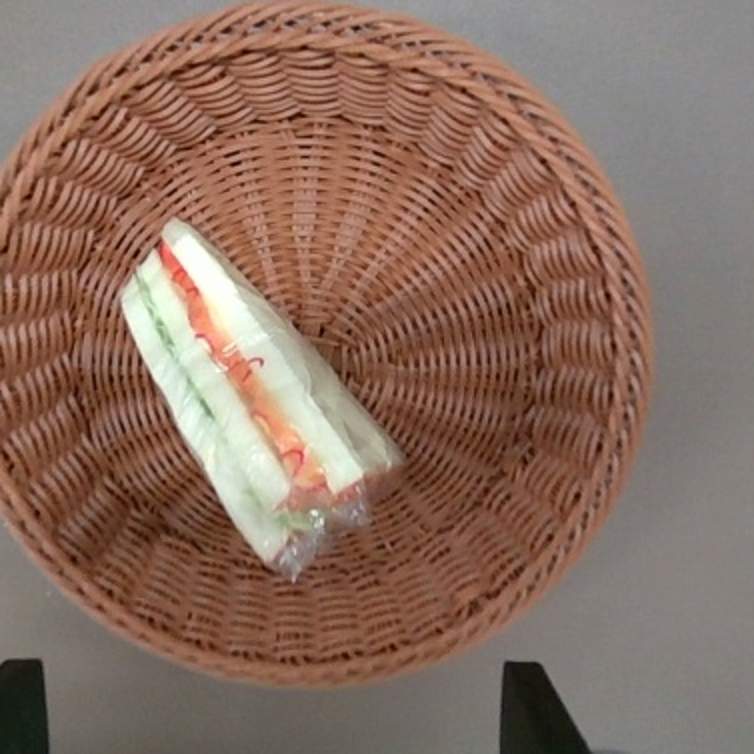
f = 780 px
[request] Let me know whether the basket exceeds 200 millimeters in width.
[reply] yes
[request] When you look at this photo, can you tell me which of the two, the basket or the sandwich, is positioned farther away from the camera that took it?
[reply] the basket
